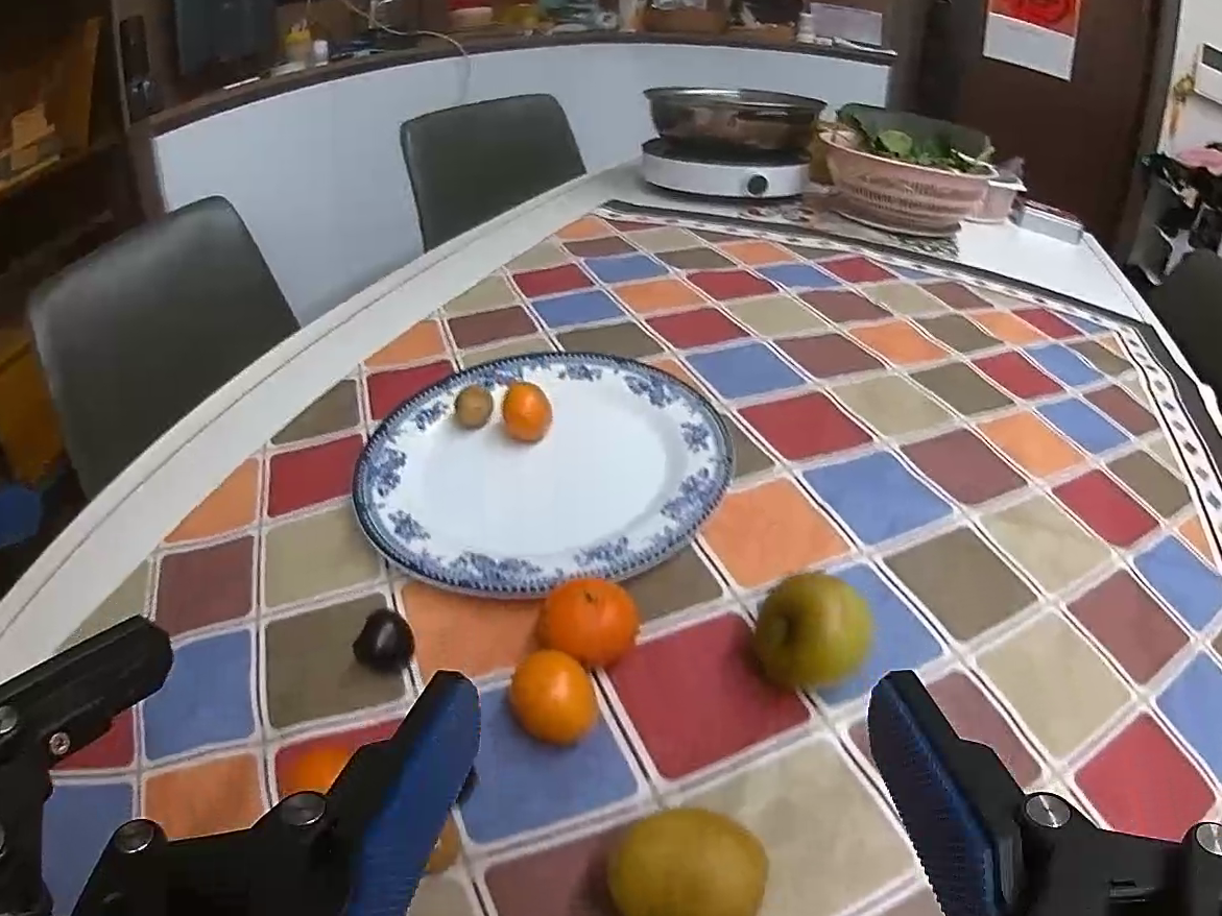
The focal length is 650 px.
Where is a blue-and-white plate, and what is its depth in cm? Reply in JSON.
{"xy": [695, 453], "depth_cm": 36.4}
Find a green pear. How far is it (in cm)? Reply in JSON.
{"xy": [814, 628], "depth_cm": 23.8}
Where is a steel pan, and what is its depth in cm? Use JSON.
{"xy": [732, 119], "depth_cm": 71.4}
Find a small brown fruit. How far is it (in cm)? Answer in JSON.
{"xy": [475, 408], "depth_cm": 37.8}
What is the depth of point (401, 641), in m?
0.252
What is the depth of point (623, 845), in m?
0.177
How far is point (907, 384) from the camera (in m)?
0.454
